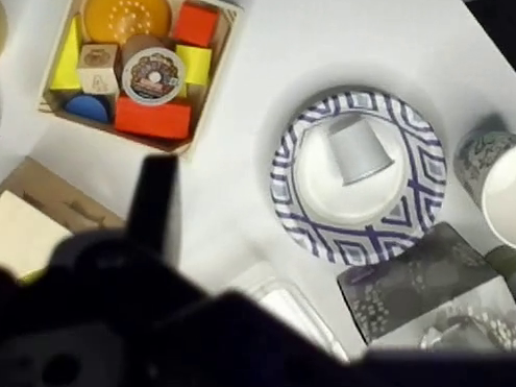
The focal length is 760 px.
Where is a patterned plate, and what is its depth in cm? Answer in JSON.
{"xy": [346, 243], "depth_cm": 66.8}
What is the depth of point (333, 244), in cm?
66.7
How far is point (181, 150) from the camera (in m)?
0.624
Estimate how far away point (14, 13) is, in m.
0.639
